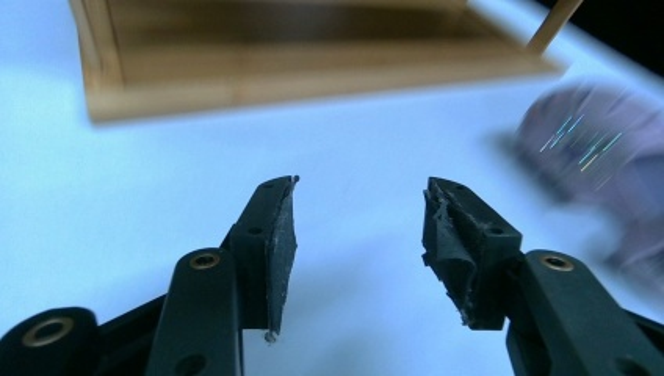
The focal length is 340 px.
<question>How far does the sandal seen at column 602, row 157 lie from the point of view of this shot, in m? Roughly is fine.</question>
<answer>0.20</answer>
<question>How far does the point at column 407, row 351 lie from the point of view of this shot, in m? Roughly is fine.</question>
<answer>0.15</answer>
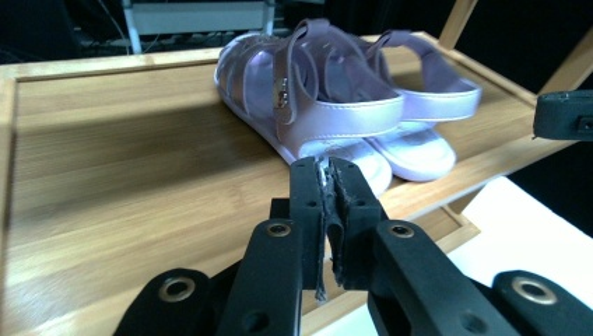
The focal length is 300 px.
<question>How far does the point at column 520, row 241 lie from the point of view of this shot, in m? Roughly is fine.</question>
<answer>0.43</answer>
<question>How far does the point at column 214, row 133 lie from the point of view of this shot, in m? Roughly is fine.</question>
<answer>0.21</answer>
